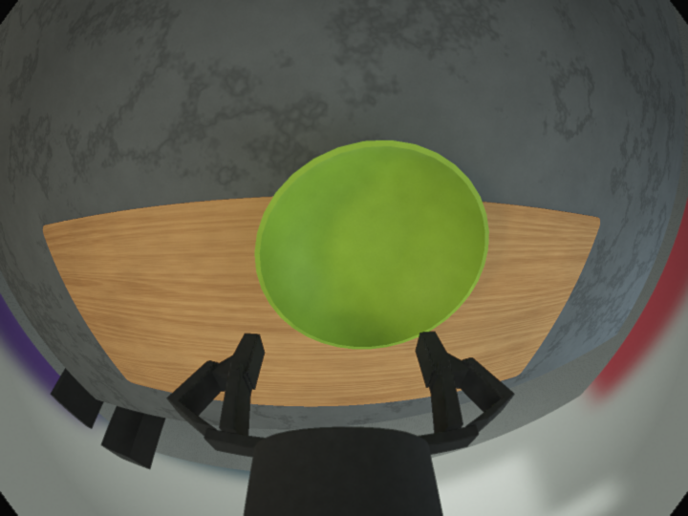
how much distance between gripper fingers and the bowl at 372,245
Tell me briefly.
Answer: Distance is 7.6 cm.
In order to align with the spot at 530,169, should the arm translate left or right? Tell me briefly.
Answer: right
The gripper needs to line up with the spot at 525,295; what side-to-side move does that take? Tell me briefly.
Answer: Looks like 20.3 cm to the right.
whats the distance to the spot at 407,12 from the gripper fingers
Tell me briefly.
Answer: It's 21.4 cm.
How far should the end effector advance along its axis to be level with the spot at 525,295? Tell me briefly.
Answer: That'd be 7.8 cm.
How far is the spot at 530,169 from the tool's pointing line, up or down, in the wrist camera image? Tell me briefly.
Answer: The spot at 530,169 is 10.2 cm up.
